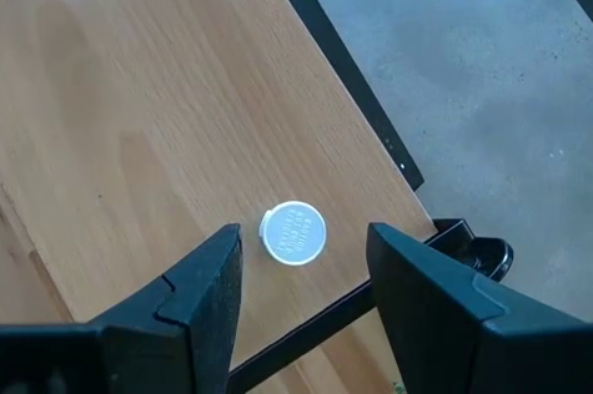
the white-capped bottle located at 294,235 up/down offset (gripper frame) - 3cm down.
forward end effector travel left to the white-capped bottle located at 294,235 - 5cm.
